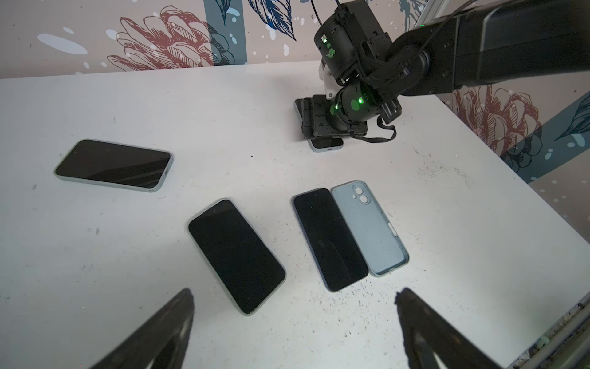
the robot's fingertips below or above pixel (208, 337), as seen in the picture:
above
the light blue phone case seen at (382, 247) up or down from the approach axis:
down
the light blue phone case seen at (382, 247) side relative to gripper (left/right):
right
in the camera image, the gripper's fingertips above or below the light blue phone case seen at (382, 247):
below
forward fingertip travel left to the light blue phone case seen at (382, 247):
8 in
